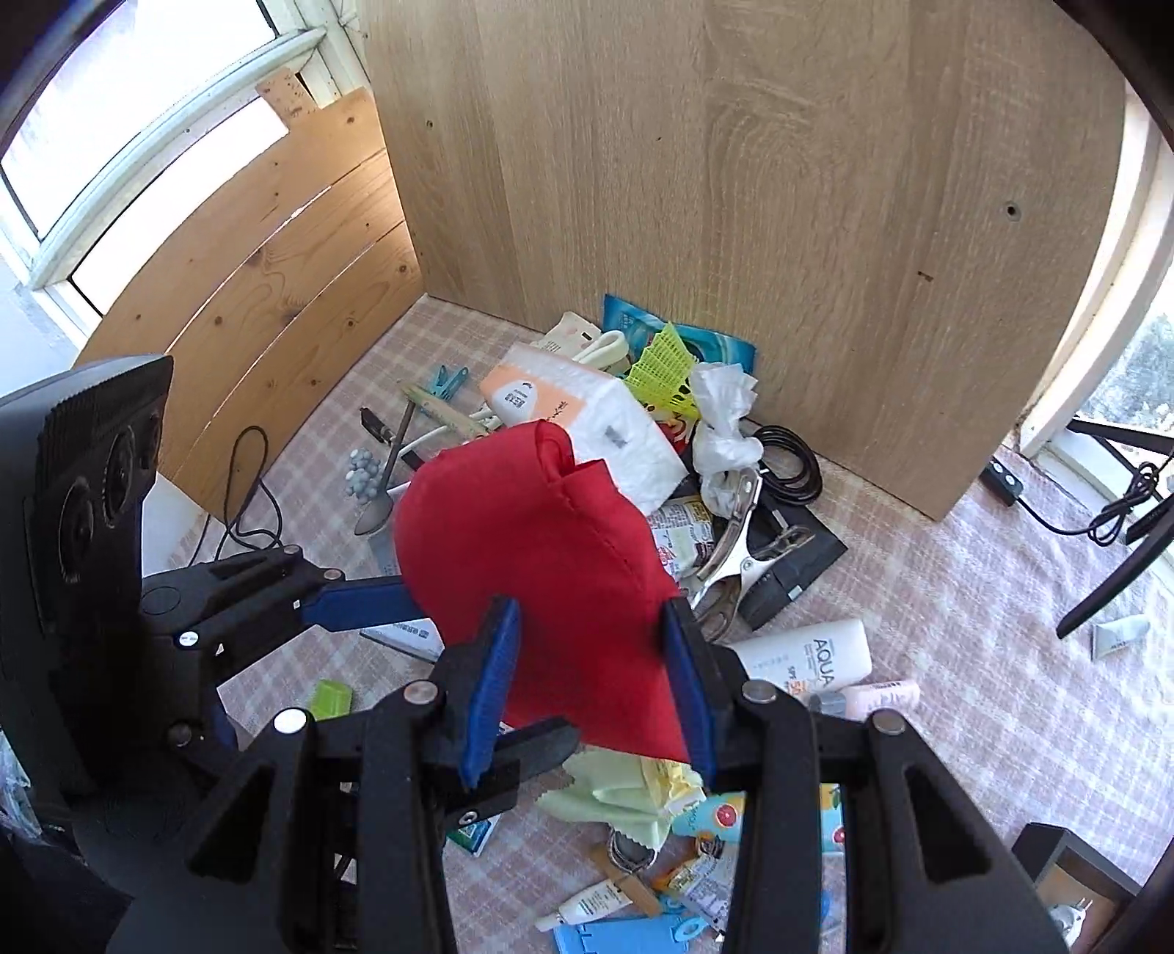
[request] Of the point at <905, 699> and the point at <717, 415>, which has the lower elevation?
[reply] point at <905, 699>
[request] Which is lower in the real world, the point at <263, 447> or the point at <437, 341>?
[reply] point at <437, 341>
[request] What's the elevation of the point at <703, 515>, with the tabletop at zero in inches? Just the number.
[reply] 1.2
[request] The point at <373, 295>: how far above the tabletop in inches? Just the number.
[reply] 1.7
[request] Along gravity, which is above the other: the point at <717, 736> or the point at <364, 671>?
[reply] point at <717, 736>
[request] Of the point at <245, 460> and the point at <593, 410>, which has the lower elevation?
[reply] point at <245, 460>
